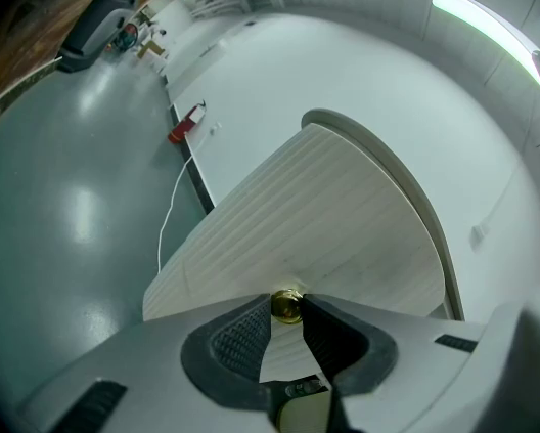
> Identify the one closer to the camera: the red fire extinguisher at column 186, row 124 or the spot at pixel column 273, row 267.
The spot at pixel column 273, row 267
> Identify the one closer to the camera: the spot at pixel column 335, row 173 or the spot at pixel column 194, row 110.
The spot at pixel column 335, row 173
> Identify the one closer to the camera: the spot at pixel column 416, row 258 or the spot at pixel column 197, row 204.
The spot at pixel column 416, row 258
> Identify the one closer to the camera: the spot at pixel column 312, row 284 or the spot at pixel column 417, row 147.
The spot at pixel column 312, row 284
